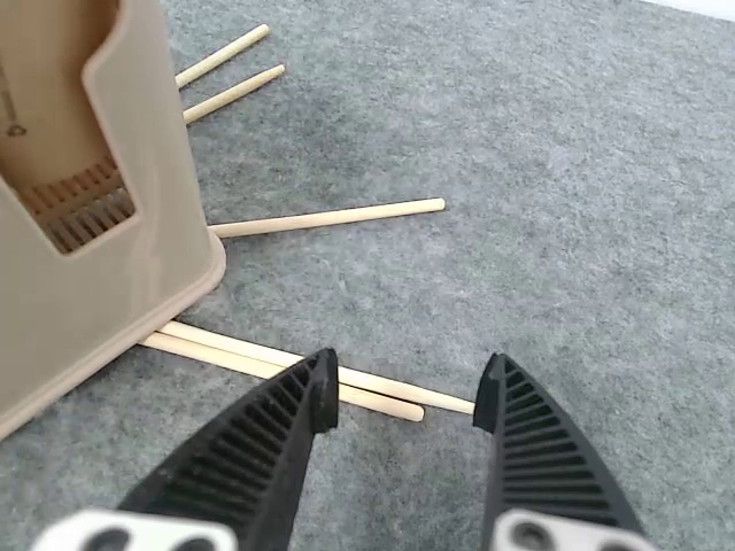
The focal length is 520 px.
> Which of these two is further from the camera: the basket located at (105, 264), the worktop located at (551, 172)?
worktop
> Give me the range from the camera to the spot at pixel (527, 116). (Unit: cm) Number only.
27.7
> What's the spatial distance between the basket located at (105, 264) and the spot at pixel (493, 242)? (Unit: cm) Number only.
15.3
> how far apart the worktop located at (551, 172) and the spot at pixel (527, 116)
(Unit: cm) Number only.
4.1
